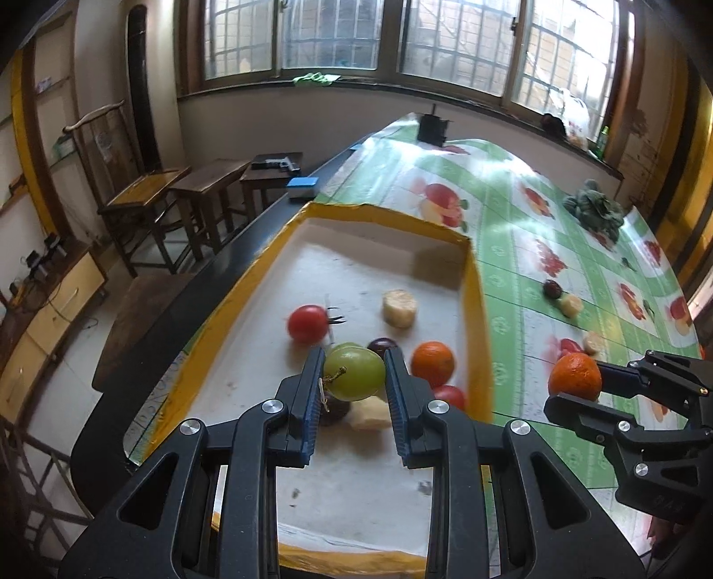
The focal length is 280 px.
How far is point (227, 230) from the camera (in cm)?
145.9
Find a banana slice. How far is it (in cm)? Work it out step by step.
Position in the image: (399, 308)
Opposite edges: (399, 289), (399, 329)
Apparent size = 329 − 289 = 40 px
True size ≈ 3.5 cm
Distance from the camera = focal length × true size / apparent size = 280 × 3.5 / 40 = 24.5 cm
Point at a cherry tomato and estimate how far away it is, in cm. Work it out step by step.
Position in the image: (306, 323)
Opposite edges: (292, 339), (328, 308)
Apparent size = √((328 − 292)² + (339 − 308)²) = 48 px
True size ≈ 3.6 cm
Distance from the camera = focal length × true size / apparent size = 280 × 3.6 / 48 = 21.0 cm
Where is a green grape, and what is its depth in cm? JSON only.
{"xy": [353, 373], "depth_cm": 10.6}
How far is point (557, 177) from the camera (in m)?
1.025
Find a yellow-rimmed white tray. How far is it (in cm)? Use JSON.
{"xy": [472, 294], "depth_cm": 22.8}
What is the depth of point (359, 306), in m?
0.245
